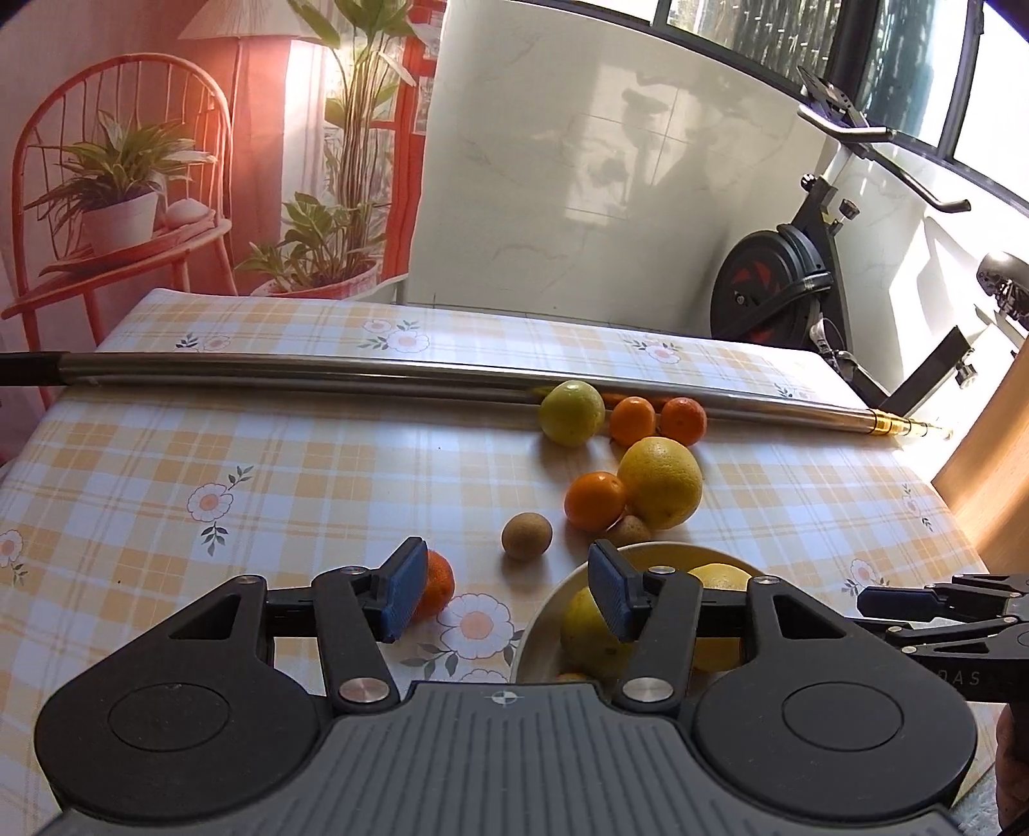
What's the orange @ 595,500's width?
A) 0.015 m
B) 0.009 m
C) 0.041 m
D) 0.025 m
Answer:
C
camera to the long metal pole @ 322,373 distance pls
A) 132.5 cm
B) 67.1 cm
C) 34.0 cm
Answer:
C
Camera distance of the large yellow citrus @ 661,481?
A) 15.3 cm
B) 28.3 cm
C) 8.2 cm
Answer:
B
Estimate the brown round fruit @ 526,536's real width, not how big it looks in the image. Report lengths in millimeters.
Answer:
29 mm
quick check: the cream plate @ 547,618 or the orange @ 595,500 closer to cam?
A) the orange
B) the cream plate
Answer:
B
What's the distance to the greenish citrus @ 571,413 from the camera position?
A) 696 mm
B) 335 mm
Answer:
B
